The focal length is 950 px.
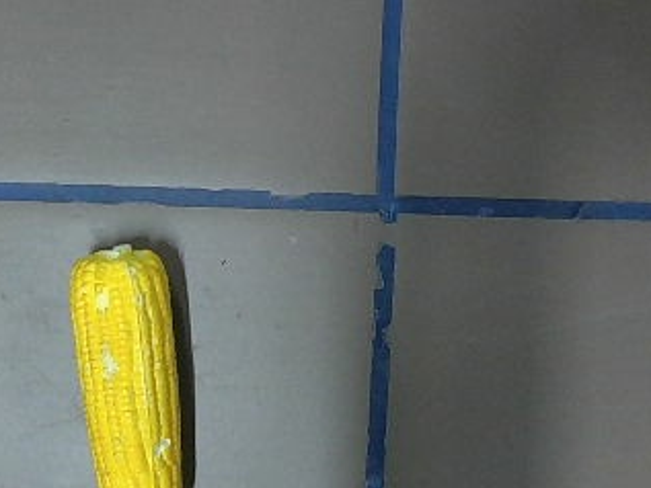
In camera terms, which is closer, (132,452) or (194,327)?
(132,452)

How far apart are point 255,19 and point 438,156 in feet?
0.40

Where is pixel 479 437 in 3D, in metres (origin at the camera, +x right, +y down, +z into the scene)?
(0.085, 0.108, 0.535)

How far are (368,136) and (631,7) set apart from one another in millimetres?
152

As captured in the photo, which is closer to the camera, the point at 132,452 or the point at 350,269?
the point at 132,452

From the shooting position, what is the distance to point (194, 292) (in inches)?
20.48

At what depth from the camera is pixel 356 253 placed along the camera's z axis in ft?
1.71

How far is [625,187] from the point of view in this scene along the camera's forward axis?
1.716 ft

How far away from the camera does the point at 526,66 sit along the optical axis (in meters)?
0.51

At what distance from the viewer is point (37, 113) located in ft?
1.66

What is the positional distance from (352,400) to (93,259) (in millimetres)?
162

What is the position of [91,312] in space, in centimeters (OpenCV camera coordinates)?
(-11.9, 3.5, 47.6)

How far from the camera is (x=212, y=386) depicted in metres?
0.53

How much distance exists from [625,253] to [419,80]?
14.5cm

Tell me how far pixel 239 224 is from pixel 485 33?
16.5 cm

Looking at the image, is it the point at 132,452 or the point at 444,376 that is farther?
the point at 444,376

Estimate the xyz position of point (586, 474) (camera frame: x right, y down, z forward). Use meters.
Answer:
(0.144, 0.128, 0.540)

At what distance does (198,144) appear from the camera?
0.51 meters

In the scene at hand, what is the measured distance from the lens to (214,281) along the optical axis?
520 mm

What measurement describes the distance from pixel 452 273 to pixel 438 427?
86mm

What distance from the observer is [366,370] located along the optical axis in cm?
52.9
